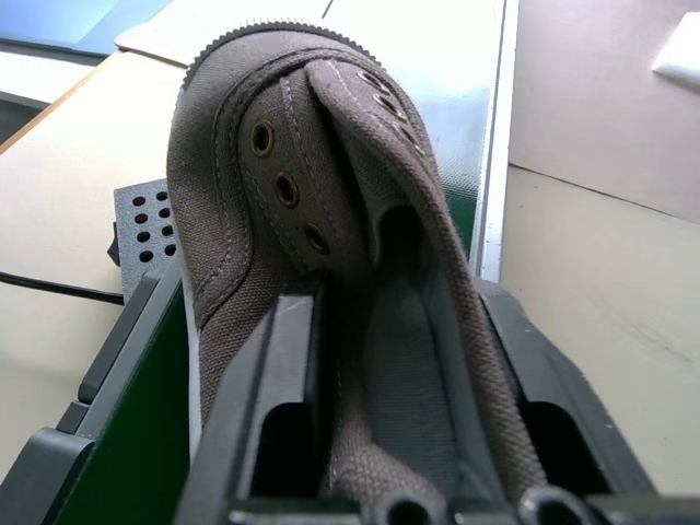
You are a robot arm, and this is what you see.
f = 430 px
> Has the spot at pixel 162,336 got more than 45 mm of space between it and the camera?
Yes
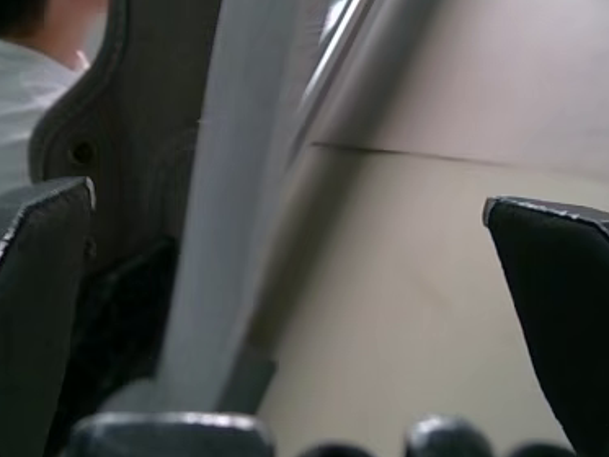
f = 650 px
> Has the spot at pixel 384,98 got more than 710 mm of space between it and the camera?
No
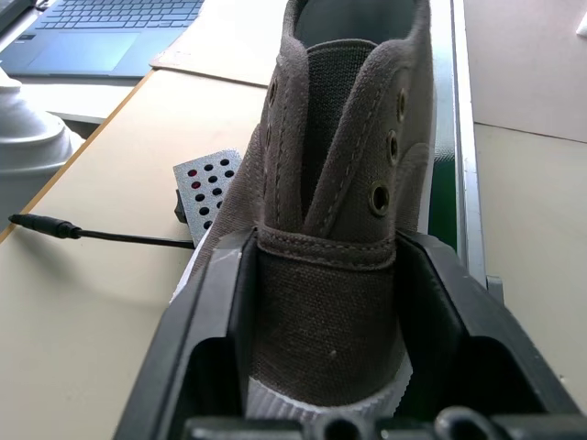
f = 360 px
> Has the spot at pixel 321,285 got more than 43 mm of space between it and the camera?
Yes
